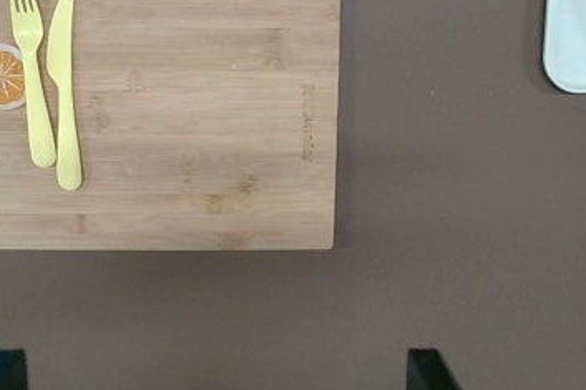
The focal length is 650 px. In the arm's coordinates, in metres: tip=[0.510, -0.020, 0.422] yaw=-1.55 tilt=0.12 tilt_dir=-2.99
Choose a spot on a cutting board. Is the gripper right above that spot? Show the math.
Cutting board: pixel (208, 87)
Where the gripper would land: (239, 93)
Error right in the image ~ -0.027 m
Error up in the image ~ 0.006 m
Image right, in the arm's axes = (cos(yaw), sin(yaw)) = (cos(-1.55), sin(-1.55)) = (0.021, -1.000)
Image up, in the arm's axes = (-sin(yaw), cos(yaw)) = (1.000, 0.021)
Move = error right * image right + error up * image up = -0.027 * (0.021, -1.000) + 0.006 * (1.000, 0.021) = (0.005, 0.027) m
Target = tip + move = (0.510, -0.020) + (0.005, 0.027) = (0.515, 0.007) m
Length of the move = sqrt(0.005**2 + 0.027**2) = 0.027 m
Lined up (within 0.02 m)? 0.027 >= 0.02, so no
